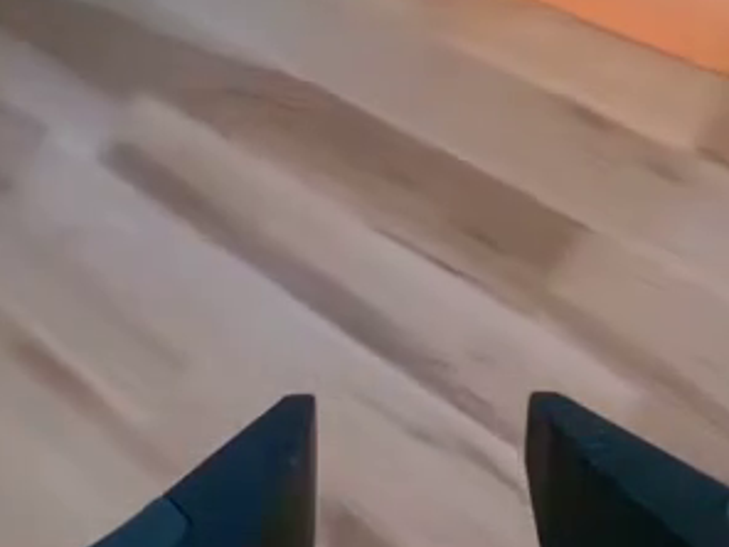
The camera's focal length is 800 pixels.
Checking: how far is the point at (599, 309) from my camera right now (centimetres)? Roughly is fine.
30
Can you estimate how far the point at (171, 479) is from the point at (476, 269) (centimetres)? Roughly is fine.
16
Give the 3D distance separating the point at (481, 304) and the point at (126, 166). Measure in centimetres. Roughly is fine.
20
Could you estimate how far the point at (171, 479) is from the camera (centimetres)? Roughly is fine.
34
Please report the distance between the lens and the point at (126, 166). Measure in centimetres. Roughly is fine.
40
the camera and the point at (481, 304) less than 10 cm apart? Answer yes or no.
No.
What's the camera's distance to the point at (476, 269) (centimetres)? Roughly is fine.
33
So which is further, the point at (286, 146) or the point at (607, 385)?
point at (286, 146)
